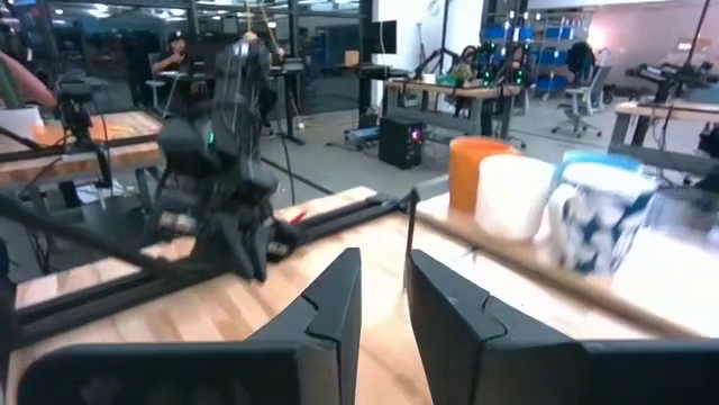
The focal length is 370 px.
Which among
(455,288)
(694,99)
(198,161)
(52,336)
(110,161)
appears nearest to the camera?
(455,288)

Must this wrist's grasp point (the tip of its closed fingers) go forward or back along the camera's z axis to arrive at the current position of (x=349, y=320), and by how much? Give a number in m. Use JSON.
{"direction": "back", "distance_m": 0.042}

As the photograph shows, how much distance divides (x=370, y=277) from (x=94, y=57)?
4.384m

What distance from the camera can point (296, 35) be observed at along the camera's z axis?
454.2cm

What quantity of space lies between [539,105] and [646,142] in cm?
257.9

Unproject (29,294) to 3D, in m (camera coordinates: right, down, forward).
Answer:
(-0.524, 0.150, 0.578)

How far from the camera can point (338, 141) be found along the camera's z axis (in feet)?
15.524

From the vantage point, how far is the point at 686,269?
38.0cm

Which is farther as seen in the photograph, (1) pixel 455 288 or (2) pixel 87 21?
(2) pixel 87 21

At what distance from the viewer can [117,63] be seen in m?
3.798

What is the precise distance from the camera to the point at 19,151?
1265mm

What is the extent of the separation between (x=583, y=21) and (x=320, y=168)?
13.161ft

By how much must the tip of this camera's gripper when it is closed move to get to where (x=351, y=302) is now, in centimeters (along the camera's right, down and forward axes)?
(-1.2, 0.2, -3.7)

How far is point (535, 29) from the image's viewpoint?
4.980 m

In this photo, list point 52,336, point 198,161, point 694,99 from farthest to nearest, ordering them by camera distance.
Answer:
1. point 694,99
2. point 52,336
3. point 198,161

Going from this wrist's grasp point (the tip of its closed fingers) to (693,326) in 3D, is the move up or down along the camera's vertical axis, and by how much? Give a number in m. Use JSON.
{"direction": "down", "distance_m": 0.097}

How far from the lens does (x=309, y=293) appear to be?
0.247 feet

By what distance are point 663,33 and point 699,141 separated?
2.322 metres

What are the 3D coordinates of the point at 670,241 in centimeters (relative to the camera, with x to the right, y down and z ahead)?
(33.6, 4.4, 38.9)

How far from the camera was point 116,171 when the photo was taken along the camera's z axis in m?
1.362

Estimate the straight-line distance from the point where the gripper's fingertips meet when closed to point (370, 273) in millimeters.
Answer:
559

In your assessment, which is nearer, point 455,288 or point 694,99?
point 455,288

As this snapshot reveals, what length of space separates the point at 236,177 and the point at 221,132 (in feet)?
0.219

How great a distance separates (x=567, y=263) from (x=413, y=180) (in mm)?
3087

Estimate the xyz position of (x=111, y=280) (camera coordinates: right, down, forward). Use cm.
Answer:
(-40.3, 13.2, 59.4)

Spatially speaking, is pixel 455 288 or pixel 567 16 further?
pixel 567 16

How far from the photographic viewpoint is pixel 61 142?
4.406ft
